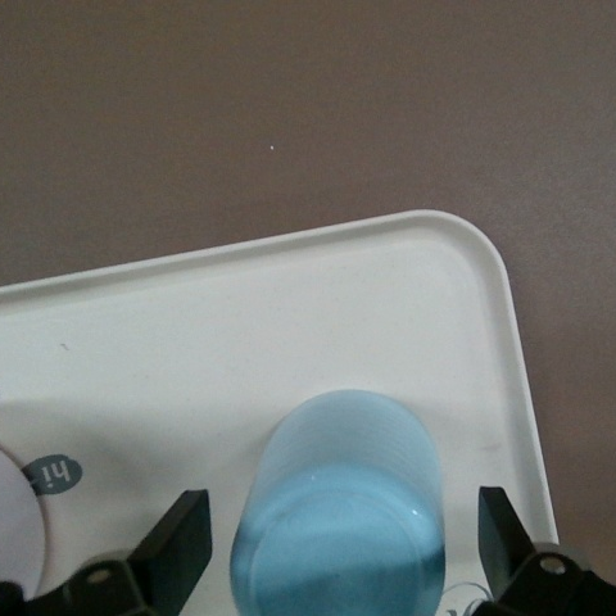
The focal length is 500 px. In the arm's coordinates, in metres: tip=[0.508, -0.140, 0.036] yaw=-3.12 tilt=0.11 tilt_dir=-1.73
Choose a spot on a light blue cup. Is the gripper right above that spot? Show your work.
Light blue cup: at (340, 533)
Going straight down, the gripper lands at: (346, 501)
Offset right in the picture ≈ 0.000 m
Offset up in the picture ≈ 0.008 m, after correcting for the viewing angle (in raw pixels, the point is below the landing spot)
Picture right, in the arm's axes = (cos(yaw), sin(yaw)) = (cos(-3.12), sin(-3.12)) = (-1.000, -0.022)
Picture up, in the arm's axes = (-sin(yaw), cos(yaw)) = (0.022, -1.000)
Move = offset right * picture right + offset up * picture up = 0.000 * (-1.000, -0.022) + 0.008 * (0.022, -1.000) = (0.000, -0.008) m
Goal = tip + move = (0.508, -0.140) + (0.000, -0.008) = (0.508, -0.148) m
Distance to move = sqrt(0.000^2 + (-0.008)^2) = 0.008 m
Lined up (within 0.02 m)? 0.008 < 0.02, so yes
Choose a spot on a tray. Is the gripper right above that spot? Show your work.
Tray: at (149, 375)
Going straight down, the gripper lands at: (346, 501)
Offset right in the picture ≈ -0.084 m
Offset up in the picture ≈ 0.039 m
Picture right, in the arm's axes = (cos(yaw), sin(yaw)) = (cos(-3.12), sin(-3.12)) = (-1.000, -0.022)
Picture up, in the arm's axes = (-sin(yaw), cos(yaw)) = (0.022, -1.000)
Move = offset right * picture right + offset up * picture up = -0.084 * (-1.000, -0.022) + 0.039 * (0.022, -1.000) = (0.085, -0.037) m
Goal = tip + move = (0.508, -0.140) + (0.085, -0.037) = (0.593, -0.177) m
Distance to move = sqrt(0.085^2 + (-0.037)^2) = 0.093 m
Lined up (within 0.02 m)? 0.093 >= 0.02, so no
